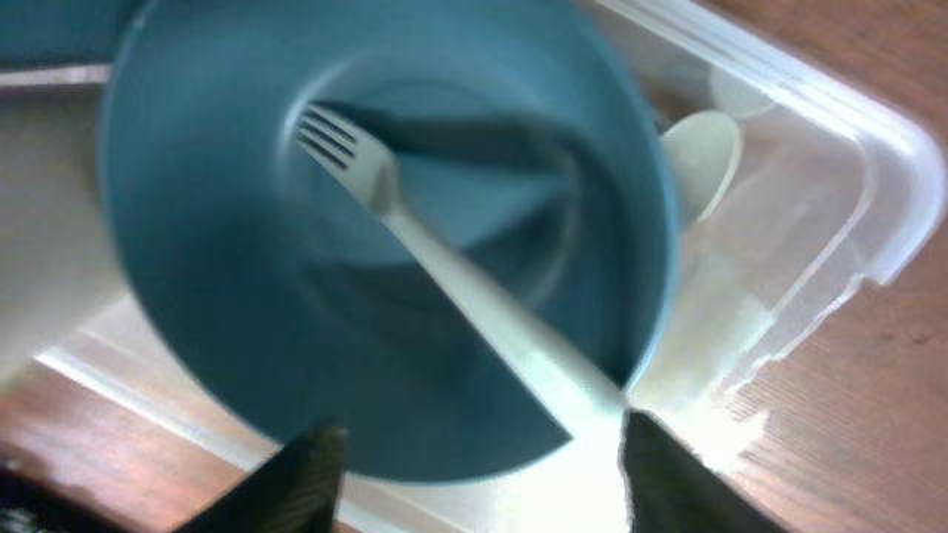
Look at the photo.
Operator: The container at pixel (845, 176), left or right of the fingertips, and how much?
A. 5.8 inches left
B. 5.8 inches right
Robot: B
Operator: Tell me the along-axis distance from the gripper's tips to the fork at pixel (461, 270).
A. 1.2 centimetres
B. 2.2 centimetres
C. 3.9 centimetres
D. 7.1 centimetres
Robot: D
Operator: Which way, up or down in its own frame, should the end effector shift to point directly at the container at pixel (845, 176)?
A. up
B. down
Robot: A
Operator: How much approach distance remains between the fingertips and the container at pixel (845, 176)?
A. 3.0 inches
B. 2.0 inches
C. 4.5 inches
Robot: C
